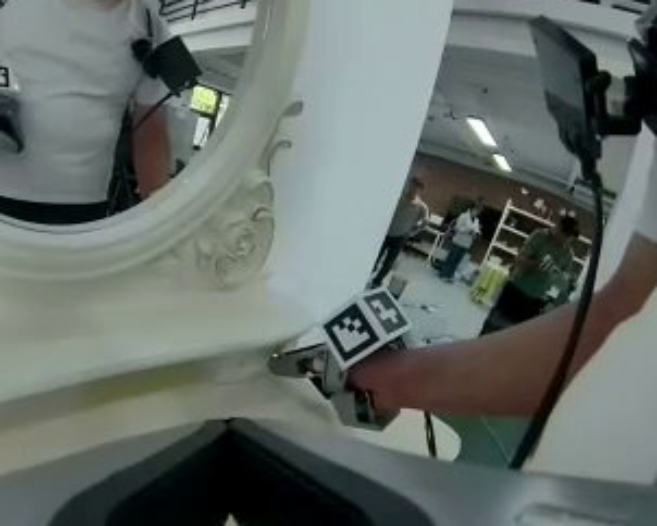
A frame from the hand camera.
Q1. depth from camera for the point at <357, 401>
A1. 39.8 centimeters

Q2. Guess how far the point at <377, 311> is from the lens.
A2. 38.8 centimeters

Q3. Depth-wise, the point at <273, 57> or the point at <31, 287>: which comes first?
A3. the point at <31, 287>

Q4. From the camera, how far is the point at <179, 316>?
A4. 41.7 centimeters

